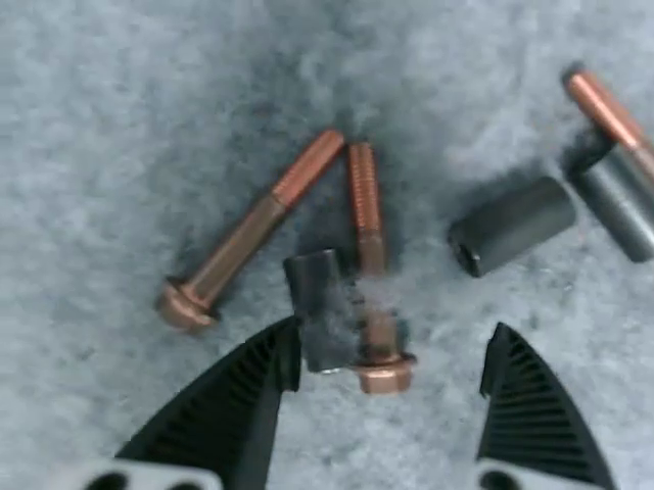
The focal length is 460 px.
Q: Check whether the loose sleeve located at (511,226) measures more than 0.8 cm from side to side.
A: Yes
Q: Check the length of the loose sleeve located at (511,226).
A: About 3.9 cm
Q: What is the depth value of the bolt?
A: About 14.1 cm
